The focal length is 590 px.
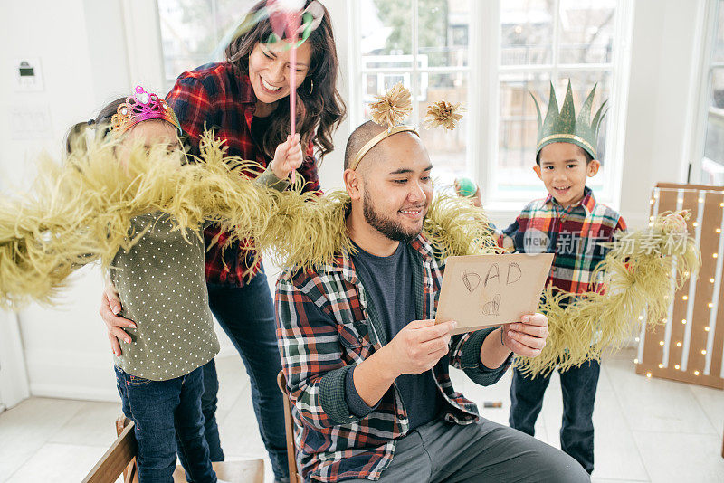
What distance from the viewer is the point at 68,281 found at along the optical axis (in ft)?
3.67

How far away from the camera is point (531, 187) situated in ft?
11.8

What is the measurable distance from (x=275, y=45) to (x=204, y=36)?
67.7 inches

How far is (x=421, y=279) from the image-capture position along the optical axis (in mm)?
1662

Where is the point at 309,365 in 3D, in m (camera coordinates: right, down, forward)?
(-0.13, 0.31, 1.47)

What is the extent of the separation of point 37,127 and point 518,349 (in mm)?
2402

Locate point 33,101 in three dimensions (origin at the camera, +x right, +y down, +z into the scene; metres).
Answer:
(-1.50, -0.64, 2.70)

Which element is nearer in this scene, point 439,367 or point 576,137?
point 439,367

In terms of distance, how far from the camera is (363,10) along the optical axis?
10.9 feet

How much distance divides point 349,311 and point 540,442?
627 mm

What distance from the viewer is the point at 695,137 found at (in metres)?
3.11

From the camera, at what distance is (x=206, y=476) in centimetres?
172

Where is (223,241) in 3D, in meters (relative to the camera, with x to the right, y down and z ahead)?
(-0.42, 0.00, 1.80)

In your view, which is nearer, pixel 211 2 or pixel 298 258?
pixel 298 258

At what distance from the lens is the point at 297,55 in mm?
1625

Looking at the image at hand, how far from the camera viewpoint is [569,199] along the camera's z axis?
6.81 feet

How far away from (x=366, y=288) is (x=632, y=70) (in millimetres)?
2274

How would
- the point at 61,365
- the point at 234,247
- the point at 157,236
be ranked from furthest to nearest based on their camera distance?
the point at 61,365 > the point at 234,247 > the point at 157,236

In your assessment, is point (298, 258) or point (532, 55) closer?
point (298, 258)

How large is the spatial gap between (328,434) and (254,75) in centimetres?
102

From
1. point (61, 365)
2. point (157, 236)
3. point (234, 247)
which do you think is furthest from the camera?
point (61, 365)

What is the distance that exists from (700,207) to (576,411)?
137 centimetres

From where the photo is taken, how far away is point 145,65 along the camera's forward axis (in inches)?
118
